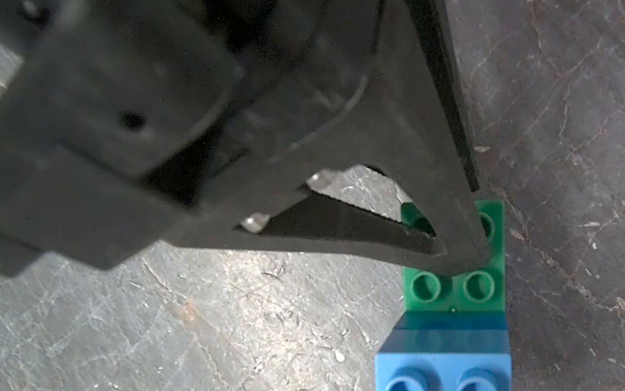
[INFO] dist the surface at 260,269 to the surface at 576,24: 5.9 inches.
[INFO] dist the surface at 240,350 to the surface at 471,309: 4.3 inches.
[INFO] dist the surface at 453,389 to the surface at 135,371: 6.5 inches.
